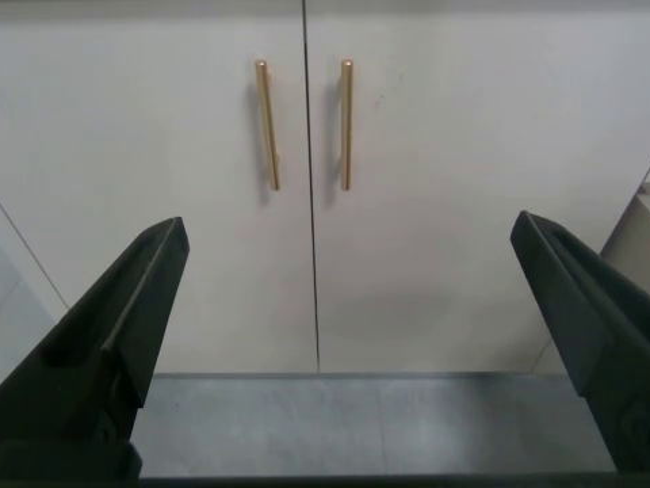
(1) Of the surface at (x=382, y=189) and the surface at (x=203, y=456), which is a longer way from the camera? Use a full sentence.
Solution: Of the surface at (x=382, y=189) and the surface at (x=203, y=456), the one with the larger depth is the surface at (x=203, y=456).
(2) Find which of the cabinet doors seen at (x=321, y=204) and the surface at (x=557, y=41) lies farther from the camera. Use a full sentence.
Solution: Measured from the camera, the farther of the cabinet doors seen at (x=321, y=204) and the surface at (x=557, y=41) is the cabinet doors seen at (x=321, y=204).
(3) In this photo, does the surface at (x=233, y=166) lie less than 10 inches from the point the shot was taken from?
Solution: no
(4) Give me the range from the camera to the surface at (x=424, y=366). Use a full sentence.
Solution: The estimated depth of the surface at (x=424, y=366) from the camera is 31.3 inches.
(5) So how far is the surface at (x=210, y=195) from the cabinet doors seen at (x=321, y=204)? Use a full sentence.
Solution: distance from the surface at (x=210, y=195) to the cabinet doors seen at (x=321, y=204) is roughly 5.3 inches
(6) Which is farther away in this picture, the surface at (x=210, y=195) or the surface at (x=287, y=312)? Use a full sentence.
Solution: Comparing the surface at (x=287, y=312) and the surface at (x=210, y=195), the more distant object is the surface at (x=287, y=312).
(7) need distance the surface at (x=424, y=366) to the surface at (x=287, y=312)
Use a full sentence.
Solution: Measured point to point, the surface at (x=424, y=366) and the surface at (x=287, y=312) are 11.3 inches apart.
